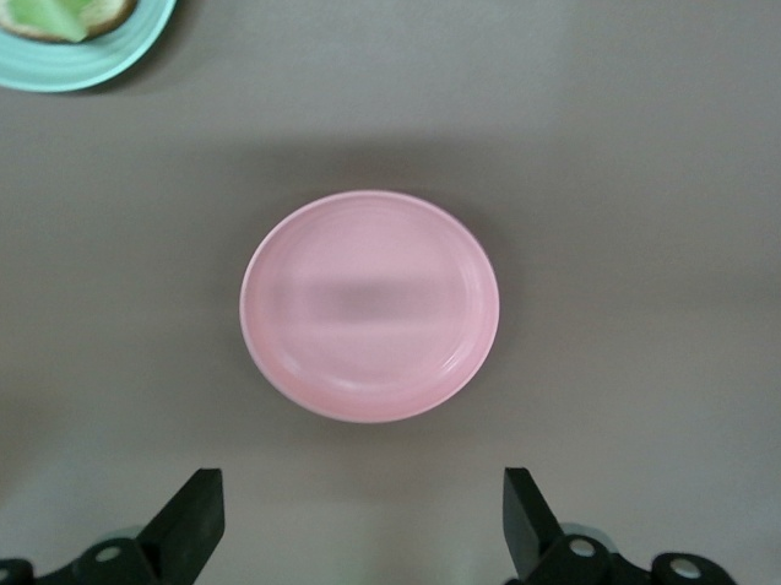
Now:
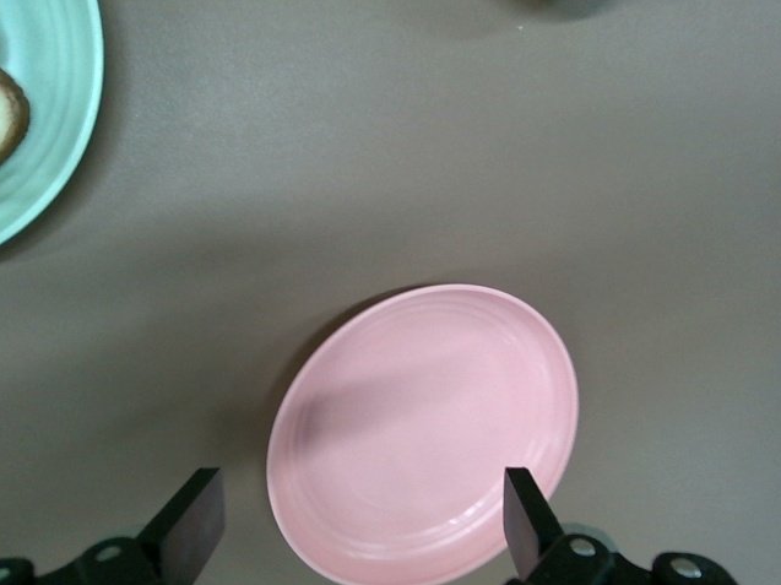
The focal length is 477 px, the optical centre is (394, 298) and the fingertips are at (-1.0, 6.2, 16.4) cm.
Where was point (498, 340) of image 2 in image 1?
[447, 257]
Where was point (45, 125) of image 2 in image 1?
[148, 4]
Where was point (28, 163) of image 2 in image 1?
[133, 29]
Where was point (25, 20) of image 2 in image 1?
out of view
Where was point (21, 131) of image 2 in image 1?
[132, 5]
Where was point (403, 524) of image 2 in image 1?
[347, 372]
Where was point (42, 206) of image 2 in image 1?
[134, 59]
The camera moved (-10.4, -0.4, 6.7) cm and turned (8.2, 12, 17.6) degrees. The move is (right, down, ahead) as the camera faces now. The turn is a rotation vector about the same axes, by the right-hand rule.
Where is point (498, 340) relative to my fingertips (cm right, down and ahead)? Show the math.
Same point in image 1: (447, 257)
Lens distortion: small
Without the rotation = (447, 257) rotated by (-8.2, -12, -17.6) degrees = (344, 326)
Parallax in x = 344 - 498 = -154 px
Pixels from centre = 344 - 394 = -50 px
Depth = (focal length * move right - pixels from centre * move ahead) / parallax = (477 * (-10.4) - (-50) * 6.7) / (-154) = (-4960.8 - (-335)) / (-154) = -4625.8 / (-154) = 30.0 cm
Right of the camera = (x - centre x) * depth / focal length = (498 - 394) * 30.0 / 477 = 6.5 cm
Down from the camera = (y - centre y) * depth / focal length = (340 - 298) * 30.0 / 477 = 2.6 cm
From the fingertips = (right, down, depth) - fingertips = (6.5, 2.6, 30.0) - (-1.0, 6.2, 16.4) = (7.5, -3.6, 13.6) cm
Is that point where the fingertips would close? no
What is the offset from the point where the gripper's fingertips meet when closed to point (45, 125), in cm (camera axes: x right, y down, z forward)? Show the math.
Same point in image 1: (148, 4)
Lens distortion: small
Without the rotation = (148, 4) rotated by (-8.2, -12, -17.6) degrees = (-51, 161)
Parallax in x = -51 - 45 = -96 px
Pixels from centre = -51 - 394 = -445 px
Depth = (focal length * move right - pixels from centre * move ahead) / parallax = (477 * (-10.4) - (-445) * 6.7) / (-96) = (-4960.8 - (-2981.5)) / (-96) = -1979.3 / (-96) = 20.6 cm
Right of the camera: about -15.3 cm
Down from the camera: about -7.6 cm
From the fingertips = (right, down, depth) - fingertips = (-15.3, -7.6, 20.6) - (-1.0, 6.2, 16.4) = (-14.3, -13.8, 4.2) cm
Is that point where the fingertips would close? no
